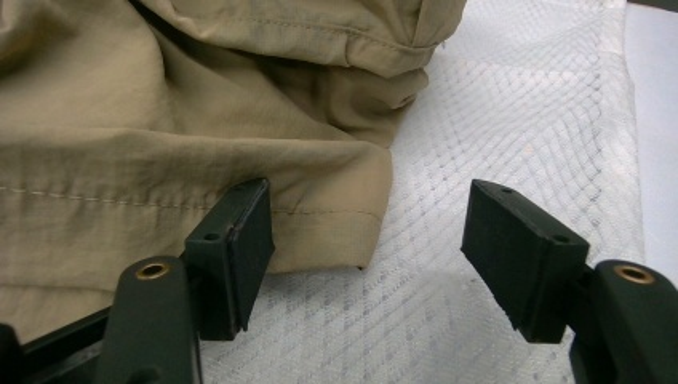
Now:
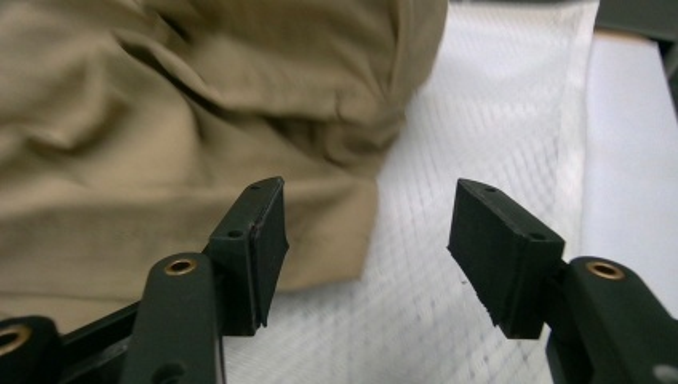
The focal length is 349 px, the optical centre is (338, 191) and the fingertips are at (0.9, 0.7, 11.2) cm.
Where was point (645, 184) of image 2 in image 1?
out of view
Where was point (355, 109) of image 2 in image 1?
[370, 52]
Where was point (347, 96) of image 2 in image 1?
[361, 36]
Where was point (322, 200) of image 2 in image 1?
[323, 167]
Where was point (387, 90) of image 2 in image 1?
[412, 31]
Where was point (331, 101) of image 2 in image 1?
[340, 41]
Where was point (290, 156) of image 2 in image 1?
[285, 110]
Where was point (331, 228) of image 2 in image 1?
[334, 201]
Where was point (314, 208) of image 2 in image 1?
[313, 175]
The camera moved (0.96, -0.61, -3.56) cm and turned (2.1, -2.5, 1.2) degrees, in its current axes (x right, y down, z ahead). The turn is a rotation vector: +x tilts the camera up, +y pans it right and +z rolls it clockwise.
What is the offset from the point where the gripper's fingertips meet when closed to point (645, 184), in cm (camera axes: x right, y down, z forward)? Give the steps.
Match in image 1: out of view, so can't triangulate
Depth ≈ 18.3 cm
Right of the camera ≈ 16.3 cm
Down from the camera ≈ -0.4 cm
Offset = (right, down, depth) - fingertips = (16.3, -0.4, 18.3) - (0.9, 0.7, 11.2) = (15.4, -1.1, 7.1) cm
If I closed now, would that point be between the fingertips? no
